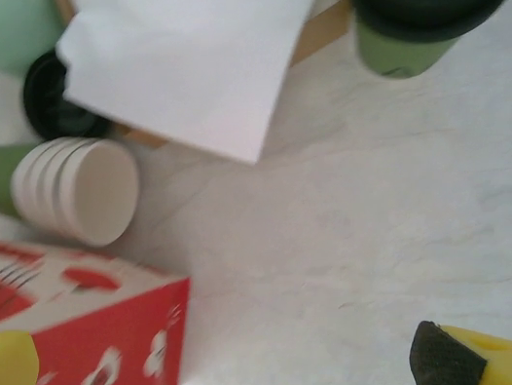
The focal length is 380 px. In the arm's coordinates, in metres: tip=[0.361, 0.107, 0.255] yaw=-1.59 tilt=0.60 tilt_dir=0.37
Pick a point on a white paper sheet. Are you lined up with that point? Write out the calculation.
White paper sheet: at (177, 54)
Spot straight below the gripper: (296, 268)
Gap right in the image ≈ -0.086 m
Gap up in the image ≈ 0.176 m
Image right, in the arm's axes = (cos(yaw), sin(yaw)) = (cos(-1.59), sin(-1.59)) = (-0.019, -1.000)
Image up, in the arm's axes = (-sin(yaw), cos(yaw)) = (1.000, -0.019)
Move = gap right * image right + gap up * image up = -0.086 * (-0.019, -1.000) + 0.176 * (1.000, -0.019) = (0.178, 0.083) m
Target = tip + move = (0.361, 0.107) + (0.178, 0.083) = (0.539, 0.190) m
Length of the move = sqrt(0.178^2 + 0.083^2) = 0.196 m
Lined up (within 0.02 m)? 0.196 >= 0.02, so no
